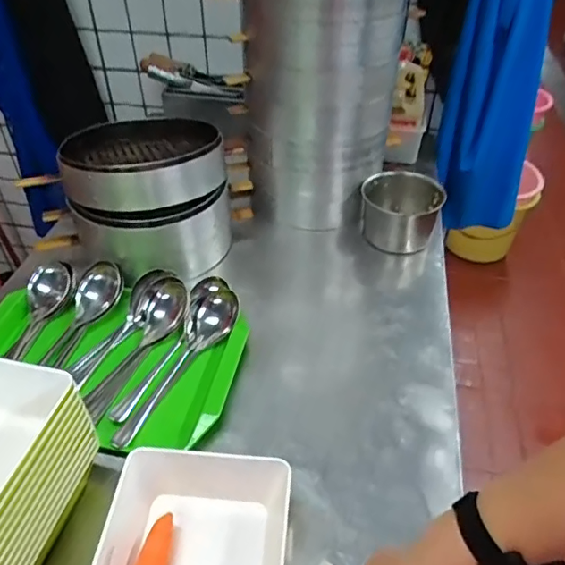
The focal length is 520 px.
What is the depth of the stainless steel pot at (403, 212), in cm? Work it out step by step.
Opposite edges: (361, 197), (446, 197)
Real span ≈ 16.8 cm
Span in the image = 446 − 361 = 85 px
Depth = focal length × real span ÷ span in the image = 520 × 16.8 ÷ 85 = 102.8 cm
